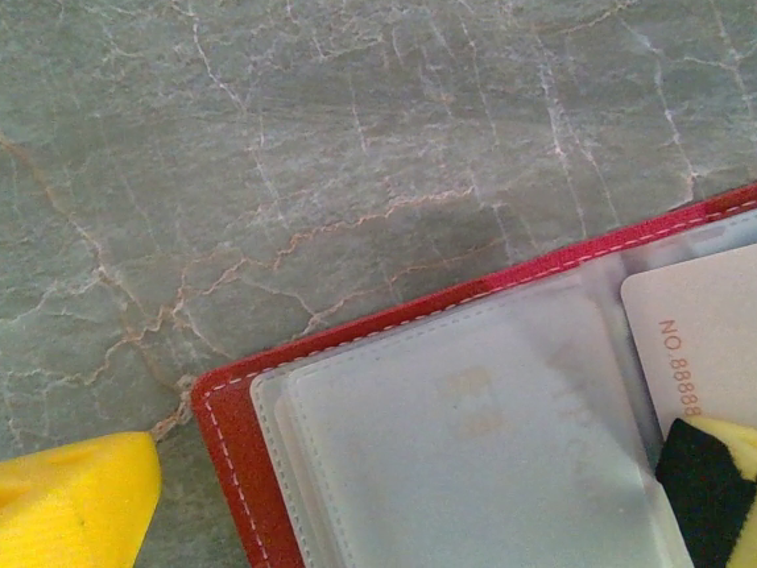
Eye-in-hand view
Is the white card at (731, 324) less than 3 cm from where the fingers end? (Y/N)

N.

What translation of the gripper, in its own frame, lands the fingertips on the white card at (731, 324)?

Right by 5.5 cm, up by 2.3 cm, forward by 0.5 cm.

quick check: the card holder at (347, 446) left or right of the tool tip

Left.

